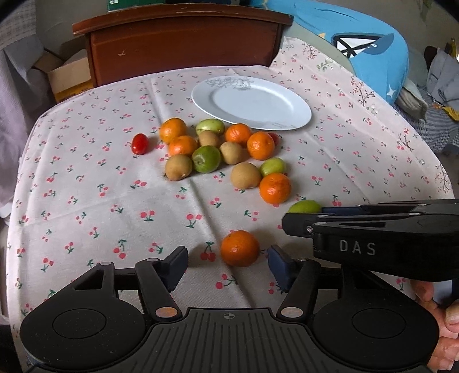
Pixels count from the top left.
the small orange fruit near (239,249)_width (inches)	1.2
the white plate depth (from camera) (inches)	13.6
the cherry-print cloth depth from viewpoint (inches)	7.5
the green fruit near (206,158) width across (inches)	1.2
range to the small orange fruit near (239,249) (inches)	6.0
